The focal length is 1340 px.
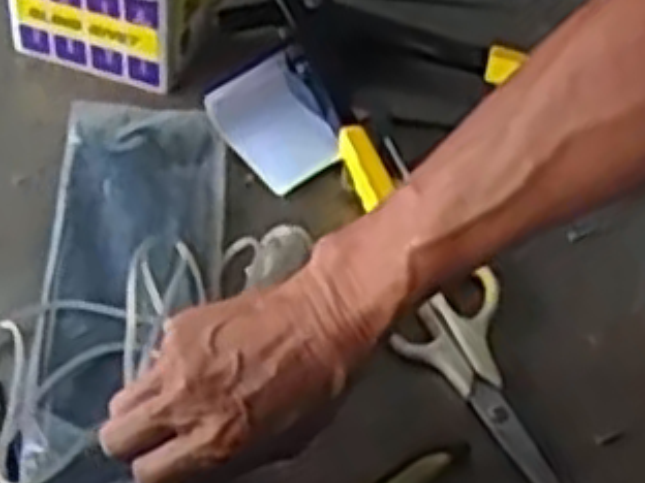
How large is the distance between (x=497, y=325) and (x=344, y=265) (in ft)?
0.56

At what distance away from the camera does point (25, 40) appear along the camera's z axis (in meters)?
0.91

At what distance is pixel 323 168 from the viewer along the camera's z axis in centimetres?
85.2

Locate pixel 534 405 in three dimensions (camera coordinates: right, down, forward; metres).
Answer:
(0.118, 0.092, 0.746)

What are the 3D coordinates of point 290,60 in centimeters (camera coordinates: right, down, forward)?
(-2.2, -11.9, 89.0)

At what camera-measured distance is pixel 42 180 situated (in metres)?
0.83

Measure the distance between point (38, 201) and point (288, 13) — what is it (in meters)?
0.24

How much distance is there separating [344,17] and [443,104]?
0.09 meters

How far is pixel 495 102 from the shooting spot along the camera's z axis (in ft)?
1.93

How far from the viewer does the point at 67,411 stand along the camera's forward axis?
70.1 centimetres

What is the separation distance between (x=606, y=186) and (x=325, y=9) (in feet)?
1.24

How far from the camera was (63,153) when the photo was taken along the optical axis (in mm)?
845

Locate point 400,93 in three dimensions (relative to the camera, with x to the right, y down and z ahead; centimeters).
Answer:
(5.0, -9.7, 89.0)

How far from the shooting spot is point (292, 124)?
86.4cm

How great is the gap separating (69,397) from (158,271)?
0.10 m

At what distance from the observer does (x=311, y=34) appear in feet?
3.00

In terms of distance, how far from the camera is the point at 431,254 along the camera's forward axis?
0.60 m
